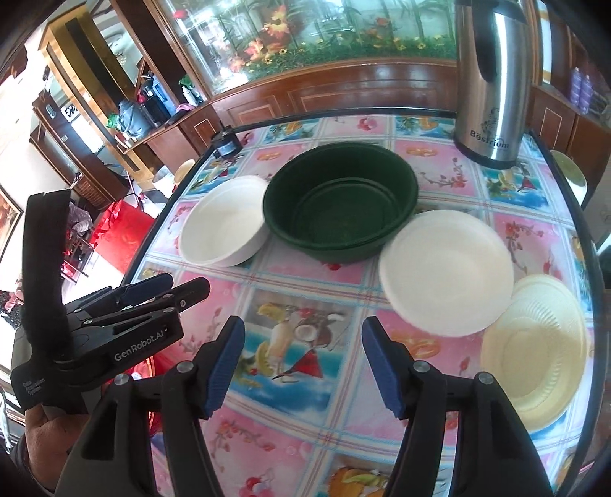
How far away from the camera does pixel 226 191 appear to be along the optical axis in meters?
0.334

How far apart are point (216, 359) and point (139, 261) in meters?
0.448

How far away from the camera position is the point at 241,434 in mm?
193

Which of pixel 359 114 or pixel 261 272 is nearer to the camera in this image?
pixel 261 272

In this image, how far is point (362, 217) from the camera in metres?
0.286

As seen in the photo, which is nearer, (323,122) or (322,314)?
(322,314)

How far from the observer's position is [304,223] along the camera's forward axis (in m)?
0.308

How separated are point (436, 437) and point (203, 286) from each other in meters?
0.173

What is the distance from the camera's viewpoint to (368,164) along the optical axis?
0.288m

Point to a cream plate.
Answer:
(535, 356)

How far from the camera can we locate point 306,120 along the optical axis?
468 mm

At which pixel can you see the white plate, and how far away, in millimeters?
(445, 267), 211 millimeters

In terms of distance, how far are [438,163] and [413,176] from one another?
13.3cm

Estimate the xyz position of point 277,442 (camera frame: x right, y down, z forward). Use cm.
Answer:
(-2.6, 18.2, 18.1)

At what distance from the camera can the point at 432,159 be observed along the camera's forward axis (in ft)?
0.995

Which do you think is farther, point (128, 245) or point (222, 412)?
point (128, 245)

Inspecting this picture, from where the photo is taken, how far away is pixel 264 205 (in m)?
0.256

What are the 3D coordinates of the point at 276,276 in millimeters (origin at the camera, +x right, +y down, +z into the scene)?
(-32, 22, 281)

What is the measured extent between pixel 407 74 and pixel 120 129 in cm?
192.1
